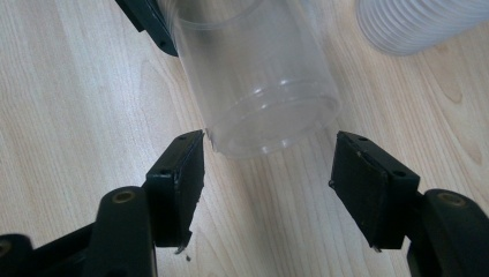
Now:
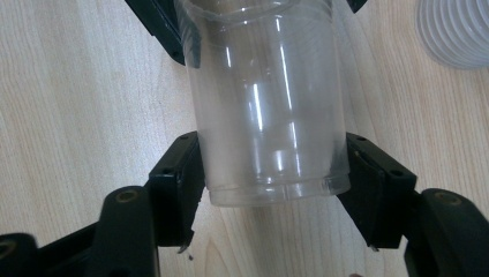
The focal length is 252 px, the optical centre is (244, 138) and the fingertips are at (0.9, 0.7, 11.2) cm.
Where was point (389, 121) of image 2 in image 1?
[346, 106]
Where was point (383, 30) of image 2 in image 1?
[329, 29]
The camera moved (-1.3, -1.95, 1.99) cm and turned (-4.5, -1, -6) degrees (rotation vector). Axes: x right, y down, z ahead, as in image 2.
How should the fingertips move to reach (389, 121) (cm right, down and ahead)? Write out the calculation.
Same point in image 1: (346, 106)
Lens distortion: small
Corrected for the turn = (346, 106) rotated by (4.5, 1, 6) degrees = (356, 97)
Disparity in x = 356 - 389 = -33 px
Pixels from centre = 356 - 244 = 112 px
Depth = (focal length · move right - pixels from centre · move ahead) / disparity = (252 · (-1.3) - 112 · 1.99) / (-33) = (-327.6 - 222.88) / (-33) = -550.48 / (-33) = 16.7 cm
Right of the camera = (x - centre x) · depth / focal length = (389 - 244) · 16.7 / 252 = 9.6 cm
Down from the camera = (y - centre y) · depth / focal length = (121 - 138) · 16.7 / 252 = -1.1 cm
Offset = (right, down, depth) - fingertips = (9.6, -1.1, 16.7) - (0.9, 0.7, 11.2) = (8.7, -1.8, 5.5) cm
If I closed now, would that point be between the fingertips? no
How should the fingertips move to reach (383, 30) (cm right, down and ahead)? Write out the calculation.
Same point in image 1: (329, 29)
Lens distortion: small
Corrected for the turn = (329, 29) rotated by (4.5, 1, 6) degrees = (350, 14)
Disparity in x = 350 - 383 = -33 px
Pixels from centre = 350 - 244 = 106 px
Depth = (focal length · move right - pixels from centre · move ahead) / disparity = (252 · (-1.3) - 106 · 1.99) / (-33) = (-327.6 - 210.94) / (-33) = -538.54 / (-33) = 16.3 cm
Right of the camera = (x - centre x) · depth / focal length = (383 - 244) · 16.3 / 252 = 9.0 cm
Down from the camera = (y - centre y) · depth / focal length = (30 - 138) · 16.3 / 252 = -7.0 cm
Offset = (right, down, depth) - fingertips = (9.0, -7.0, 16.3) - (0.9, 0.7, 11.2) = (8.1, -7.7, 5.1) cm
If I closed now, would that point be between the fingertips? no
